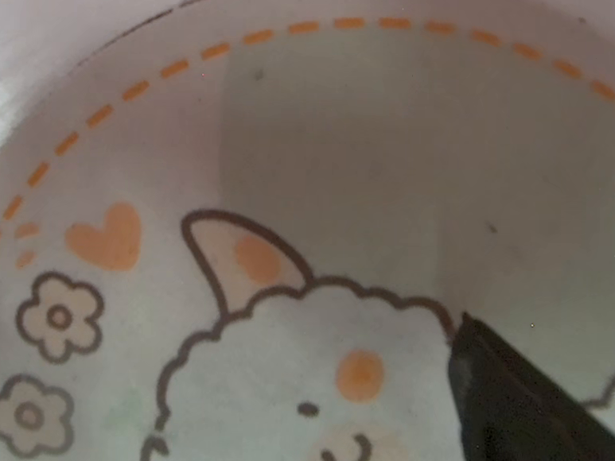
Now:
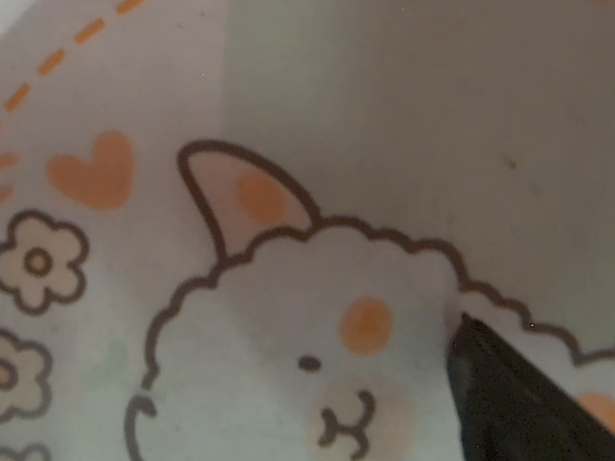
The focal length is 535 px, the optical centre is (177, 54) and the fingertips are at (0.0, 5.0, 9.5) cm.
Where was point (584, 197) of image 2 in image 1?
[564, 258]
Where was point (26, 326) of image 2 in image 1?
[50, 373]
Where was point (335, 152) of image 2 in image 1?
[326, 220]
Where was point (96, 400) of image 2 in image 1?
[114, 439]
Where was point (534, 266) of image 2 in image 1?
[519, 321]
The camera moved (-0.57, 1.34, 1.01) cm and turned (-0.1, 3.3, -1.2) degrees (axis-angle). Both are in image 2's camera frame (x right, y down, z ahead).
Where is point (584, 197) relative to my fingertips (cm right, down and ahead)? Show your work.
Match in image 1: (564, 258)
Lens distortion: small
With the camera's turn undone = (564, 258) rotated by (0.1, -3.3, 1.2) degrees = (515, 257)
Disparity in x = 515 - 584 = -69 px
Pixels from centre = 515 - 177 = 338 px
Depth = (focal length * move right - pixels from centre * move ahead) / disparity = (535 * (-0.57) - 338 * 1.01) / (-69) = (-304.95 - 341.38) / (-69) = -646.33 / (-69) = 9.4 cm
Right of the camera = (x - centre x) * depth / focal length = (584 - 177) * 9.4 / 535 = 7.2 cm
Down from the camera = (y - centre y) * depth / focal length = (197 - 54) * 9.4 / 535 = 2.5 cm
Offset = (right, down, depth) - fingertips = (7.2, 2.5, 9.4) - (0.0, 5.0, 9.5) = (7.2, -2.5, -0.1) cm
Would the fingertips close on that exact spot? no
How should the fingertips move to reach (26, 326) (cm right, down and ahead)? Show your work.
Match in image 1: (50, 373)
Lens distortion: small, but non-square pixels can throw off triangulation
Depth by eye ≈ 9.4 cm
Right of the camera ≈ -2.7 cm
Down from the camera ≈ 4.5 cm
Offset = (right, down, depth) - fingertips = (-2.7, 4.5, 9.4) - (0.0, 5.0, 9.5) = (-2.7, -0.5, -0.1) cm
Would the fingertips close on that exact spot? maybe
